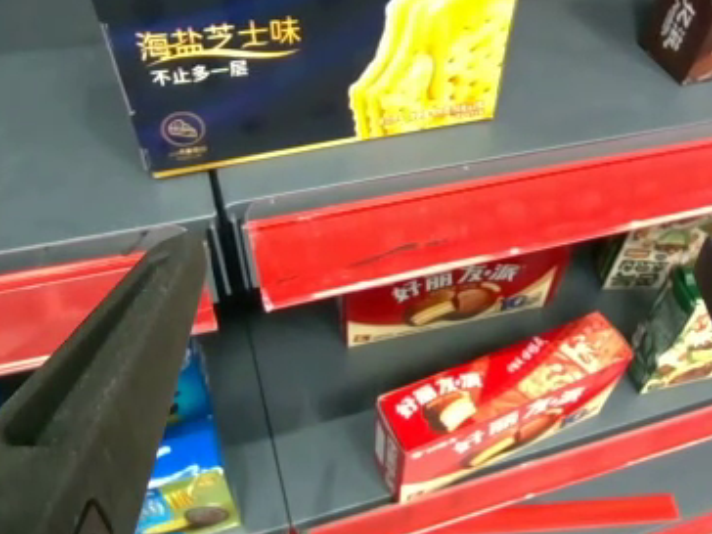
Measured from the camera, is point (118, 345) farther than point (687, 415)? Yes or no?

No

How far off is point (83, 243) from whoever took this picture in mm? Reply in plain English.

Approximately 273 mm.

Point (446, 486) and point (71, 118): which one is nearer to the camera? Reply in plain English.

Point (71, 118) is nearer.

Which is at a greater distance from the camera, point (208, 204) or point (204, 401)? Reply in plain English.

Point (204, 401) is the more distant one.

